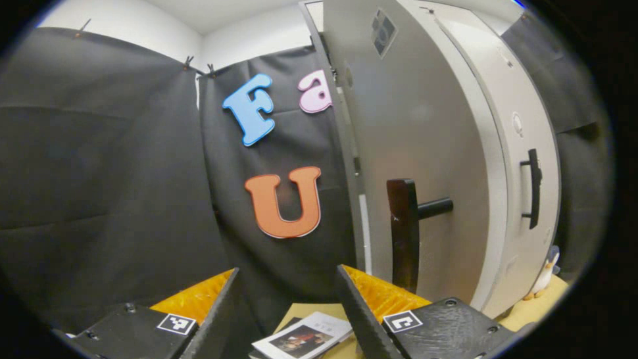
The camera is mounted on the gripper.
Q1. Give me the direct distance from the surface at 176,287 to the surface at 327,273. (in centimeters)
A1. about 65.2 centimeters

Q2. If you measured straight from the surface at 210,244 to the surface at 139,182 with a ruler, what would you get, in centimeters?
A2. about 42.8 centimeters

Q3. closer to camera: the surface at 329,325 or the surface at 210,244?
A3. the surface at 329,325

